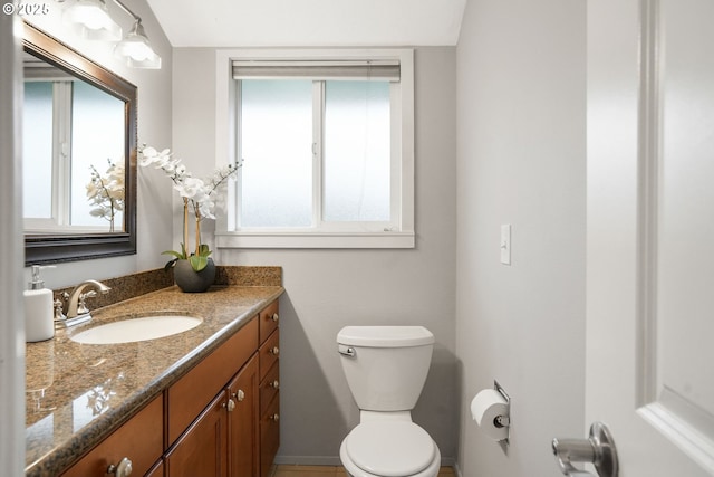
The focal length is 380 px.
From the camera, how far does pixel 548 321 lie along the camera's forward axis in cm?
94

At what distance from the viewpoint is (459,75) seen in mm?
1955

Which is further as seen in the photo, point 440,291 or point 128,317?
point 440,291

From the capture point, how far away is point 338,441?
2.06 m

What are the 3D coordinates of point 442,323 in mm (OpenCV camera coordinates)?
(454, 452, 2037)

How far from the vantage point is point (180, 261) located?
184 centimetres

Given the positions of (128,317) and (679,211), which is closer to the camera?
(679,211)

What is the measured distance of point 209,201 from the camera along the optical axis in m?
1.90

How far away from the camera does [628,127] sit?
17.4 inches

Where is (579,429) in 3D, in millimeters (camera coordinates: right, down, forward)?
(470, 403, 808)

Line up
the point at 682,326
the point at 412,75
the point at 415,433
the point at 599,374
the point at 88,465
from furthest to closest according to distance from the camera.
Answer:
1. the point at 412,75
2. the point at 415,433
3. the point at 88,465
4. the point at 599,374
5. the point at 682,326

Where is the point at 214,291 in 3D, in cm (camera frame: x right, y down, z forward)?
(-71, 26, 191)

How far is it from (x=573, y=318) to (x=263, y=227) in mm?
1685

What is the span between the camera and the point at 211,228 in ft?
6.79

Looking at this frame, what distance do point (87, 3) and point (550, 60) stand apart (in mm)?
1446

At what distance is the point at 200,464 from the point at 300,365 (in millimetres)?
1011

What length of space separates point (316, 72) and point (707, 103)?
1959 millimetres

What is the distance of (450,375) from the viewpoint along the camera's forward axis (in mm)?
2041

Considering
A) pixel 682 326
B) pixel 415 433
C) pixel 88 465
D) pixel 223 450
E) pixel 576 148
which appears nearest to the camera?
pixel 682 326

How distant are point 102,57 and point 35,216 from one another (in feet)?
2.33

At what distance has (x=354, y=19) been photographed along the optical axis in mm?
1909

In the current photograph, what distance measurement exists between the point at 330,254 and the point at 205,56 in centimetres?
125

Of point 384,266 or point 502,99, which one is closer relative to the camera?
point 502,99
